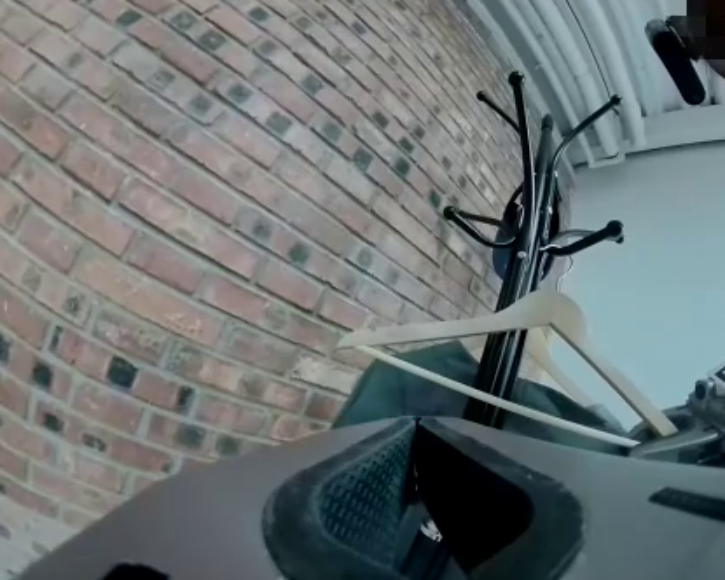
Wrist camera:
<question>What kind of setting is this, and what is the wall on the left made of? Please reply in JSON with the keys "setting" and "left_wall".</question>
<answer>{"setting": "indoors", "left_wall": "brick"}</answer>
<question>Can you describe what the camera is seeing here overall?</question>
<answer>The camera looks up at a tilted angle toward a black coat rack standing beside a red brick wall with scattered dark bricks. A light wooden hanger is in front of the rack's pole, with dark greenish fabric behind it, and a pale wall and white pipe-like or ridged shapes are visible at the upper right. Part of the gripper fills the bottom of the view.</answer>
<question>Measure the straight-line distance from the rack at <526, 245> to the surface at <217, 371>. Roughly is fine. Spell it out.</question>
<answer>five hundred three millimetres</answer>
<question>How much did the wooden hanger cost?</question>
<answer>I can't tell the hanger's price from this photo.</answer>
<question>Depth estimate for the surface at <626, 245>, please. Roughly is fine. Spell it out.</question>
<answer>eight hundred eighty millimetres</answer>
